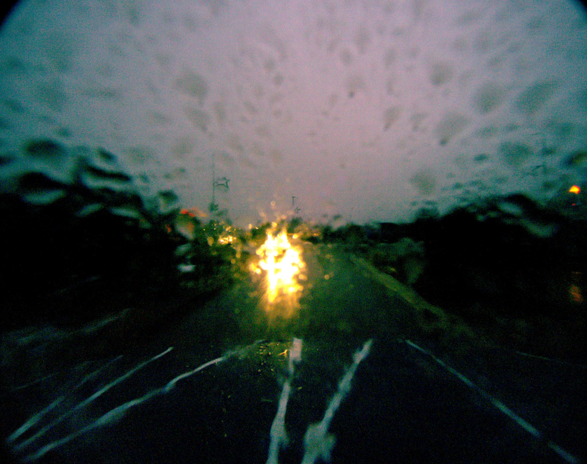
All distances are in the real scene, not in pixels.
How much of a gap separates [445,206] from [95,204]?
19.0 metres

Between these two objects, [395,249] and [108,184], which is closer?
[108,184]

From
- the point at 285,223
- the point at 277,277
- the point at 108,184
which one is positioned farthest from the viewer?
the point at 285,223

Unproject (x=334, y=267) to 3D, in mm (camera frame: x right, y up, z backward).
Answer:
(1882, -1590, -9531)

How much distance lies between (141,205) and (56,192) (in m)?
3.87

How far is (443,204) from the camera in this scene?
421 cm

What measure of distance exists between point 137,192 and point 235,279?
494 inches

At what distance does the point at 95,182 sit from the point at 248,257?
32.7 feet

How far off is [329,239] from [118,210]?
57.7ft

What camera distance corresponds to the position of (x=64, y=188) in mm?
12696

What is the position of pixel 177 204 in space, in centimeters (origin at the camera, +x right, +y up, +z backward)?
(-715, 165, -1349)

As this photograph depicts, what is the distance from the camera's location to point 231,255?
14.2 metres

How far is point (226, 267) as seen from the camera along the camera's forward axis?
964cm

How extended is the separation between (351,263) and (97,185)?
596 inches

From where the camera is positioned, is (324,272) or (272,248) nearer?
(324,272)

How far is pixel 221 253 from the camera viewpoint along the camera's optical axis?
35.7 ft

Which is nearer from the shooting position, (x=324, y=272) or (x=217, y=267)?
(x=324, y=272)

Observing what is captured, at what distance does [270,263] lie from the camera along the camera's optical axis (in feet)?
54.6

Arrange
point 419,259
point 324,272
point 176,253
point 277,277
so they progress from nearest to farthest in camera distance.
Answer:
point 419,259, point 277,277, point 324,272, point 176,253

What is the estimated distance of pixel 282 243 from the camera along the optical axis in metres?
16.7

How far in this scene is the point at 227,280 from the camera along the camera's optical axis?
7084 millimetres

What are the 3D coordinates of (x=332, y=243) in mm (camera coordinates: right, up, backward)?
(3971, -1216, -21438)

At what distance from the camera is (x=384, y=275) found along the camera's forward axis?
6.94m
